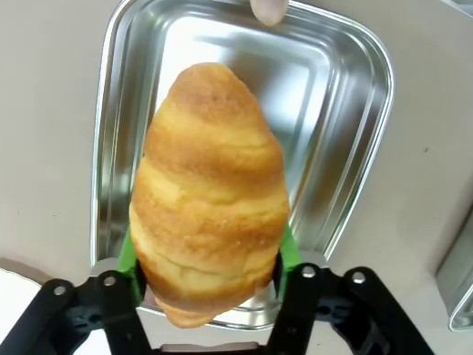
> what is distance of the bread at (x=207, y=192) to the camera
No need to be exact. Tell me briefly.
Relative to the camera, the bread at (x=207, y=192) sits at a depth of 10cm.
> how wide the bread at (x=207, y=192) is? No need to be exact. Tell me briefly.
The real width of the bread at (x=207, y=192) is roughly 5cm.
